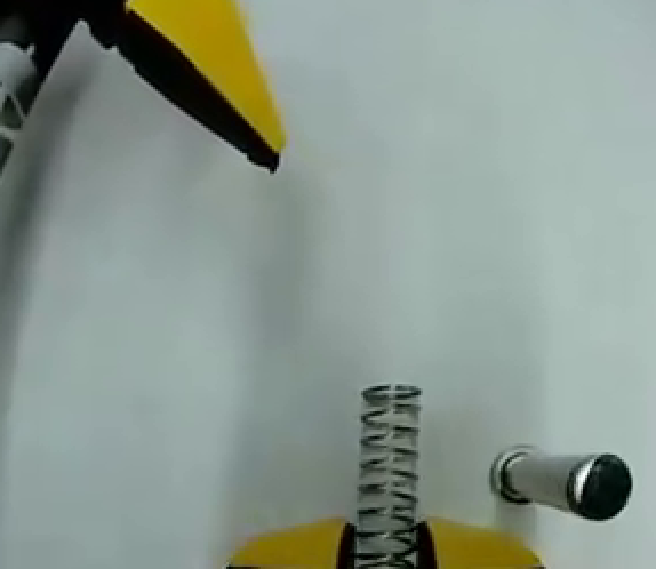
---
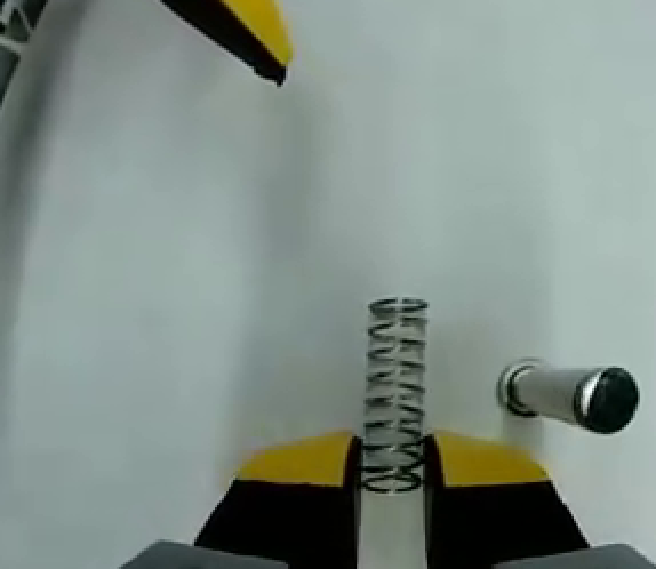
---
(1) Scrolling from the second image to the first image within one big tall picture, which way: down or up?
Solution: Up
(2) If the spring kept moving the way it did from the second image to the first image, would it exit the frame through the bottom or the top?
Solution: The bottom
